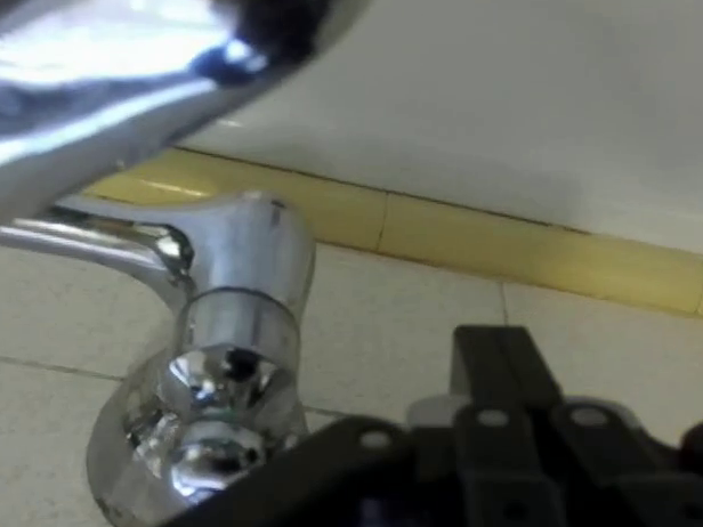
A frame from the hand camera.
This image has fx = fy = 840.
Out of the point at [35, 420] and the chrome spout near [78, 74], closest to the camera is the chrome spout near [78, 74].
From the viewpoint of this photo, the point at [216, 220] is twenty centimetres away.
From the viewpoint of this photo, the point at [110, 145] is ten centimetres away.
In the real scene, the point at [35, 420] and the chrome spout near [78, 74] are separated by twenty centimetres, point to point.
